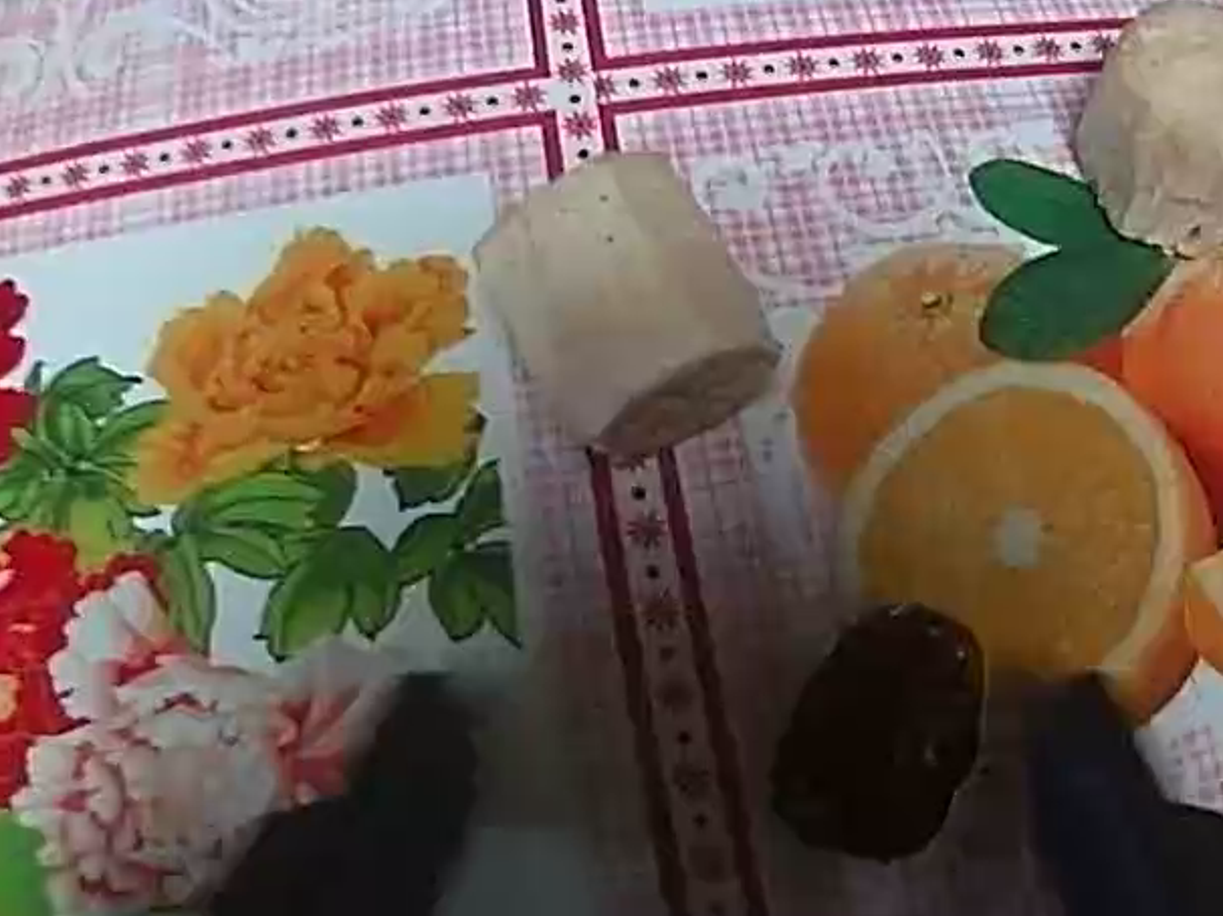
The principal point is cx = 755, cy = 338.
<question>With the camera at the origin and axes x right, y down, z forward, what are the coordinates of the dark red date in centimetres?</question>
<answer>(1.3, 3.4, 11.3)</answer>
